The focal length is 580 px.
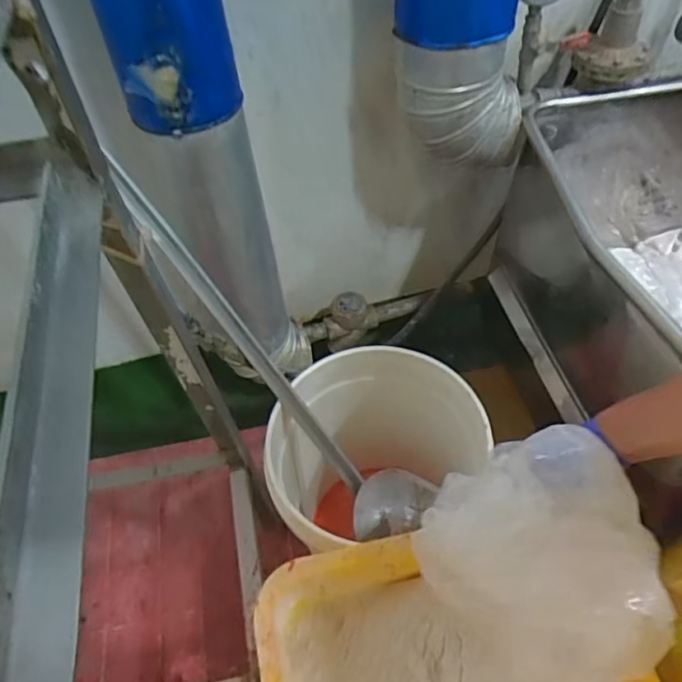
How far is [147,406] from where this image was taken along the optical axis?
1353mm

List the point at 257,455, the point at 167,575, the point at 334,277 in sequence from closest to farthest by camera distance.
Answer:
the point at 167,575, the point at 257,455, the point at 334,277

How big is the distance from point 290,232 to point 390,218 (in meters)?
0.218

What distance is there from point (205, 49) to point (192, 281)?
299 millimetres

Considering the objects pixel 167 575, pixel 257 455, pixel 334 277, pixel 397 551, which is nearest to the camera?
pixel 397 551

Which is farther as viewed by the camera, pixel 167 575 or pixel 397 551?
pixel 167 575

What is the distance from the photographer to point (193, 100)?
75.6 cm

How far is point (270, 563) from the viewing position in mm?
1034

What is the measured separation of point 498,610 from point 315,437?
16.39 inches

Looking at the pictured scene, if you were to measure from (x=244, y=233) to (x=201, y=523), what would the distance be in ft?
1.783

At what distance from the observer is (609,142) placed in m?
1.410

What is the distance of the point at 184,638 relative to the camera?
963 mm

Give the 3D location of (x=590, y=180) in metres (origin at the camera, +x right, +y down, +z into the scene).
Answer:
(0.582, -0.373, 1.349)

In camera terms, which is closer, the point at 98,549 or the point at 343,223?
the point at 98,549

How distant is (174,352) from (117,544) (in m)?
0.606

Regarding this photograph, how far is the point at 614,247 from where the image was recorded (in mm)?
1252

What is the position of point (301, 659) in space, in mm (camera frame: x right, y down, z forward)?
(-46, 370, 674)

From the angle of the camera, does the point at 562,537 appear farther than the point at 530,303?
No

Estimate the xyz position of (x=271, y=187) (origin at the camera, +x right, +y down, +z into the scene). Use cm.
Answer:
(-14.1, -31.0, 117.0)

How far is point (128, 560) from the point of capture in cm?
106.3

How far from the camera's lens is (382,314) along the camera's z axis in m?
1.258

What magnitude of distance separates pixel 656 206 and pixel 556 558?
108.0 cm

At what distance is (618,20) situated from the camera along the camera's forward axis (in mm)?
889
